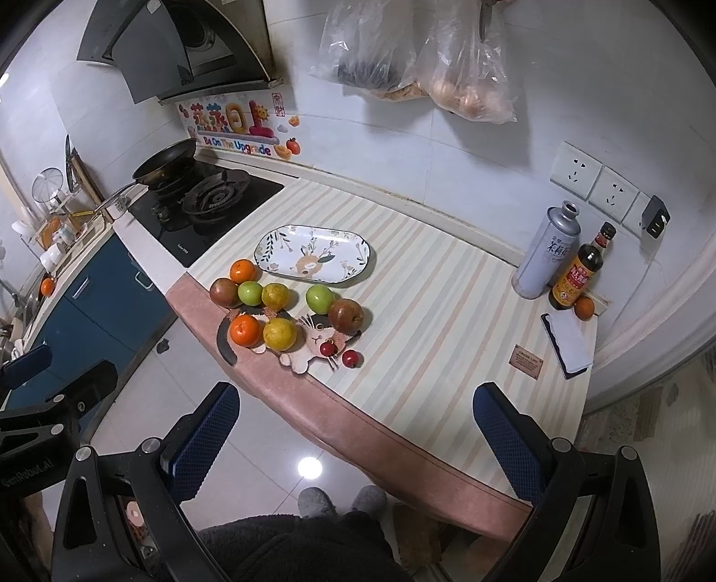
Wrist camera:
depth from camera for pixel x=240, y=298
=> Somewhere near 56.4cm.
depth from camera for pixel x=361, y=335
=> Somewhere near 54.0cm.
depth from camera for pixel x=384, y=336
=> Somewhere near 53.7cm.
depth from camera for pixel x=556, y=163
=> Somewhere near 39.2cm.
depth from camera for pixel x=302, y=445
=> Somewhere near 109.1cm.
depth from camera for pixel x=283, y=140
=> Somewhere near 79.6cm.
